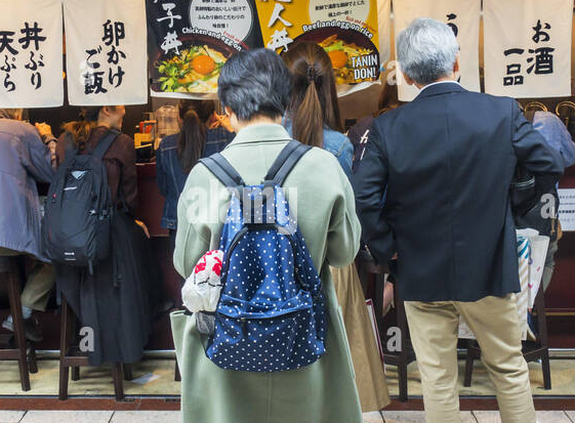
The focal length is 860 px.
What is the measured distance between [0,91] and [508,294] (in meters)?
3.79

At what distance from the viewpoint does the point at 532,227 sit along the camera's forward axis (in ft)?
17.5

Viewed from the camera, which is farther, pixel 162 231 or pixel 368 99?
pixel 368 99

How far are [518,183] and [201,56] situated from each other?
266cm

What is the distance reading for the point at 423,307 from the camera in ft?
13.4

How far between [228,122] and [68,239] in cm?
269

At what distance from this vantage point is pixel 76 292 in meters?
5.71

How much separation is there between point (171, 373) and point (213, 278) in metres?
3.67

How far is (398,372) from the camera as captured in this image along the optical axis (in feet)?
19.1

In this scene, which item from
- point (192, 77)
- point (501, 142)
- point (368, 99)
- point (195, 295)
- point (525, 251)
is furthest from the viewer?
point (368, 99)

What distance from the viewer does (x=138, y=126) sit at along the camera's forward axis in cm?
783

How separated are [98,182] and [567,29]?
10.7 ft

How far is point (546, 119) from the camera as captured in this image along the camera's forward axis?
5.86 meters

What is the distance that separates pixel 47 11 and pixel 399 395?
351cm

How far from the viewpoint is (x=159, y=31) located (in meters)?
5.88

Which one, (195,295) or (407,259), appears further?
(407,259)

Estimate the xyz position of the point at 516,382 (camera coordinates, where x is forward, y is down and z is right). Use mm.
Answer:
(4106, 815, 1080)

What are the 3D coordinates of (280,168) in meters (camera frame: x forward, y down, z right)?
(2.85, -0.14, -0.03)

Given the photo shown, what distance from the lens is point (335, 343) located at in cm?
302

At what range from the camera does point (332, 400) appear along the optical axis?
304 centimetres

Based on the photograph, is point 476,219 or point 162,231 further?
point 162,231

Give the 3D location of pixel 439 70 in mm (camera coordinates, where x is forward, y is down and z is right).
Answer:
(3943, -631, 676)

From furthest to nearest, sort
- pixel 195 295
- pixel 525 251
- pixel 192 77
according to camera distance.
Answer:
pixel 192 77 → pixel 525 251 → pixel 195 295
